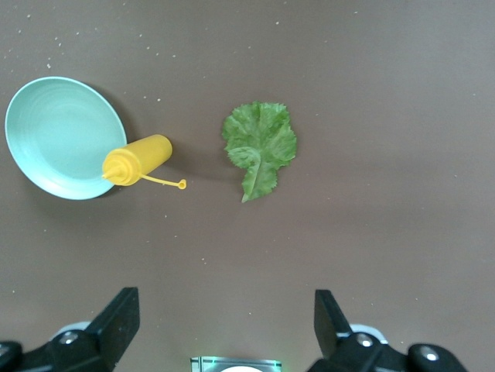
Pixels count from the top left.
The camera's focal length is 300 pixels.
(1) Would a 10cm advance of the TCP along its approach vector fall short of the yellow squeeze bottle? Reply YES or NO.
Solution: YES.
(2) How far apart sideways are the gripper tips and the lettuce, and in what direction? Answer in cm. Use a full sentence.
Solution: Measured sideways from the fingers, the position of the lettuce is 2.9cm to the right.
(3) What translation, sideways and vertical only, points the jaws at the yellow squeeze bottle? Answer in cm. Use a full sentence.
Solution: Aligning the claw with the yellow squeeze bottle in the gripper's own frame takes 13.2cm to the left and 6.6cm up.
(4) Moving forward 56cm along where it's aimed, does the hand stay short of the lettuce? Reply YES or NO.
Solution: NO.
